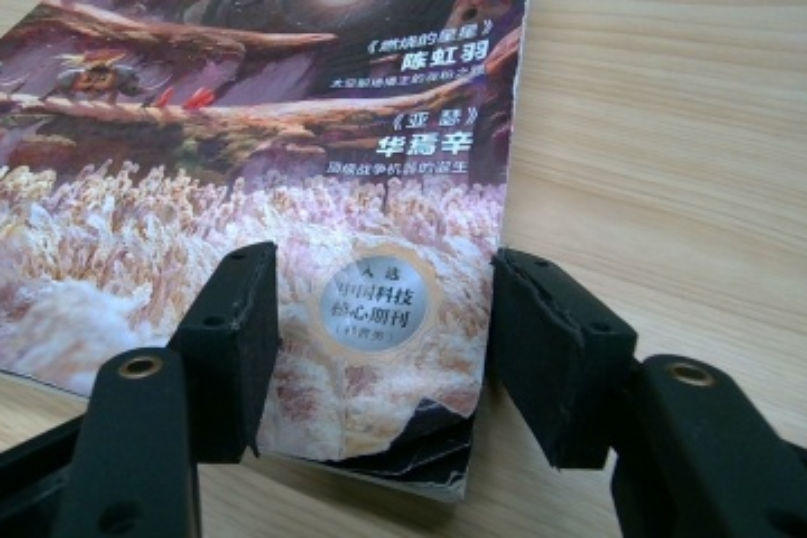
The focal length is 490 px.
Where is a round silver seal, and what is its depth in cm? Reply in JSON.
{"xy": [373, 303], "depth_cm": 10.0}
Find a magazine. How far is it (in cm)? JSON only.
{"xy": [164, 131], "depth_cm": 15.6}
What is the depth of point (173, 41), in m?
0.18
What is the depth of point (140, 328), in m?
0.11
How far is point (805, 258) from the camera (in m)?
0.12
